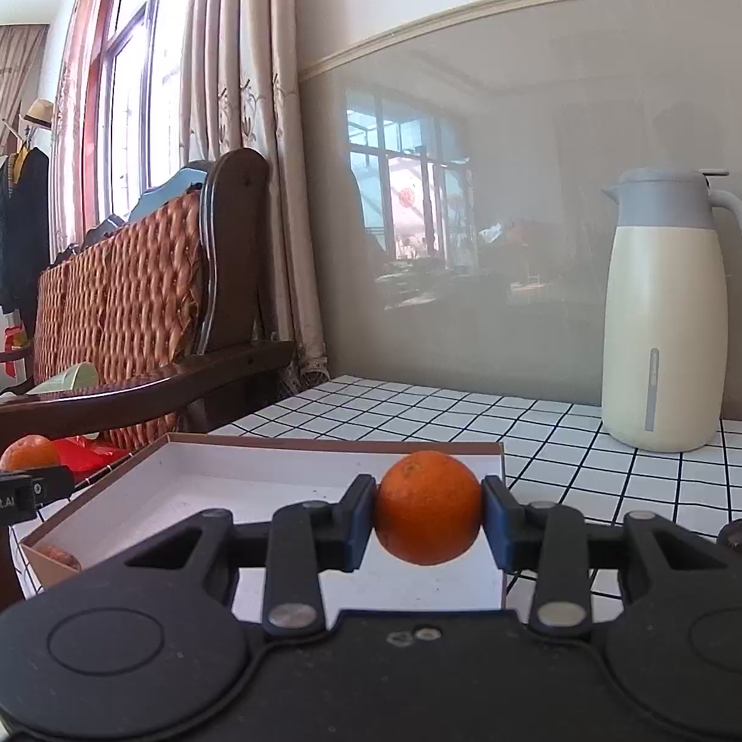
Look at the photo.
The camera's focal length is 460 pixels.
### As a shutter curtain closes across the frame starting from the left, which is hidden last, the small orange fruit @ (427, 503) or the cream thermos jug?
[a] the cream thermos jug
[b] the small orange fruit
[a]

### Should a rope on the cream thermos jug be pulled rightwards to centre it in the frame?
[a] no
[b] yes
[a]

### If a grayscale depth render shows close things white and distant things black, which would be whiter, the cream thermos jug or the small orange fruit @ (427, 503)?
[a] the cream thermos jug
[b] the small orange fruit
[b]

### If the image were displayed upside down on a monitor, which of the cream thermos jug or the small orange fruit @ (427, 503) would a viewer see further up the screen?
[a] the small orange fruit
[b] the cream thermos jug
[a]

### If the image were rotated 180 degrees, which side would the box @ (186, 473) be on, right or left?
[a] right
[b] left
[a]

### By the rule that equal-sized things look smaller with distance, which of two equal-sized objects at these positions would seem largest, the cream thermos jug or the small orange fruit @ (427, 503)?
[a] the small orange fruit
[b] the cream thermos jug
[a]

